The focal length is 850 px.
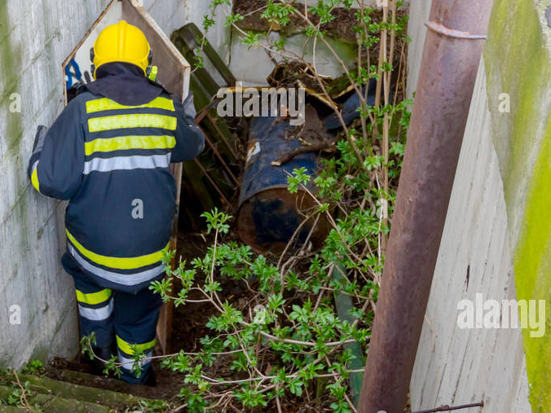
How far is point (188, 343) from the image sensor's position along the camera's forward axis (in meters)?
5.63

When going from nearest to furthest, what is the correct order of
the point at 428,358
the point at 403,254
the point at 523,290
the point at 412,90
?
the point at 523,290 → the point at 403,254 → the point at 428,358 → the point at 412,90

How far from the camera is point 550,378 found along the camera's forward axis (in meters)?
1.76

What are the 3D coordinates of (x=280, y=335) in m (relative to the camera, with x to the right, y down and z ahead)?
(0.03, 0.63, 4.27)

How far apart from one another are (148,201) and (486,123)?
215 centimetres

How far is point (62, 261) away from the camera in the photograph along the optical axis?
4.86m

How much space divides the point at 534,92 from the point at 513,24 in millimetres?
408

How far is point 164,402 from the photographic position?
4.30 meters

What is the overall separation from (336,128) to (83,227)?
2519 mm

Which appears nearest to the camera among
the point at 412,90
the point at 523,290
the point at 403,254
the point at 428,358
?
the point at 523,290

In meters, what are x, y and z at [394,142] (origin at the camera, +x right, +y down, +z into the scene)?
(0.71, -0.38, 5.11)

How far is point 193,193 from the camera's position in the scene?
6.15 metres

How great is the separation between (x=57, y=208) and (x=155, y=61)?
1.32m

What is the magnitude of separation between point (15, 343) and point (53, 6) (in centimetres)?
177

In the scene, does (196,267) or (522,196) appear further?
(196,267)

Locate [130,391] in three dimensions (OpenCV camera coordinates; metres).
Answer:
(-0.85, 1.07, 5.04)

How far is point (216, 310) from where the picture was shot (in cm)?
583

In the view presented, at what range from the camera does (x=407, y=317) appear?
8.55 ft

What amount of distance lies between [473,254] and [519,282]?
800 mm

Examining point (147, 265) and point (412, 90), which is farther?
point (412, 90)

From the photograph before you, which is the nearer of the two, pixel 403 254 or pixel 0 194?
pixel 403 254

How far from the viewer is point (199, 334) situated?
5.67 metres

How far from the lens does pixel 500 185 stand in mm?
2557
